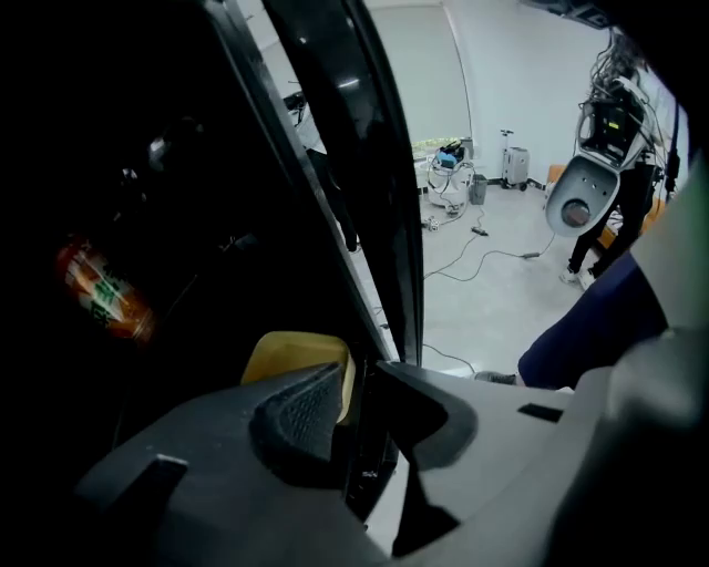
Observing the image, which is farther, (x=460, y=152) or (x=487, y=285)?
(x=460, y=152)

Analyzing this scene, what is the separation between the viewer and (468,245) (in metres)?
1.19

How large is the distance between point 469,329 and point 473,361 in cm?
18.1

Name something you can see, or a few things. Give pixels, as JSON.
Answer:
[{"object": "blurred orange-labelled bottle", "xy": [106, 294]}]

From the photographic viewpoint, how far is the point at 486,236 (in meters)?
1.19

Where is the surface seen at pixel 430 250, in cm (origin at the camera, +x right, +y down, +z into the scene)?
(61.1, -24.3, 128.4)

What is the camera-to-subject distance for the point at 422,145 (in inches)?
70.44

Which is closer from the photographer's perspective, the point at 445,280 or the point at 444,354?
the point at 444,354

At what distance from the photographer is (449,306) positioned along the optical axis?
934mm

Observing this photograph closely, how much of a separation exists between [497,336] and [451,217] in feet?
4.06

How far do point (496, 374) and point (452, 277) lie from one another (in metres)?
0.67

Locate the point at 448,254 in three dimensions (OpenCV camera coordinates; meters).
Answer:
(0.725, -0.207, 1.202)

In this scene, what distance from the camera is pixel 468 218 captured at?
1407mm

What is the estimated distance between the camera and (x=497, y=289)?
2.861ft

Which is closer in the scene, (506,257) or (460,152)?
(506,257)

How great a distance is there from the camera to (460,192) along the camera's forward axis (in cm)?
137.8

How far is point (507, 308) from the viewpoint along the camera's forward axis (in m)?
0.77

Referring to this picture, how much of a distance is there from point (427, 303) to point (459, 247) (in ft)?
1.97
